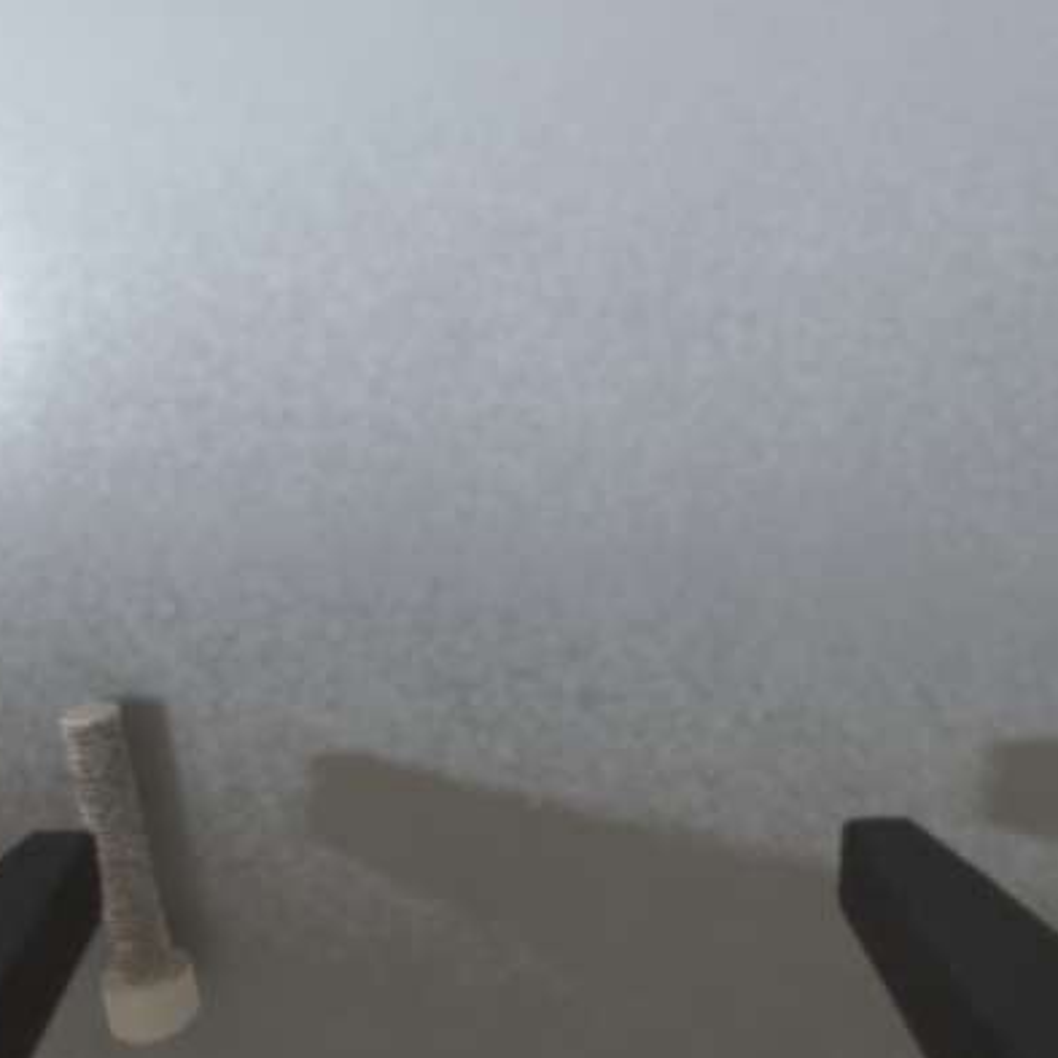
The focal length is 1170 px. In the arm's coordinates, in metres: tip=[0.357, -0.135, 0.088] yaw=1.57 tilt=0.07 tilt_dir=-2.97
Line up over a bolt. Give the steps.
Bolt: pixel (135, 911)
Spot straight below the gripper: (467, 751)
Gap right in the image ≈ -0.046 m
Gap up in the image ≈ -0.018 m
Image right, in the arm's axes = (cos(yaw), sin(yaw)) = (cos(1.57), sin(1.57)) = (0.001, 1.000)
Image up, in the arm's axes = (-sin(yaw), cos(yaw)) = (-1.000, 0.001)
Move = gap right × image right + gap up × image up = -0.046 × (0.001, 1.000) + (-0.018) × (-1.000, 0.001) = (0.018, -0.046) m
New position = tip + move = (0.357, -0.135) + (0.018, -0.046) = (0.375, -0.181) m
Length of the move = √(0.018² + (-0.046)²) = 0.049 m
Lined up before the move (within 0.02 m)? 0.049 ≥ 0.02, so no
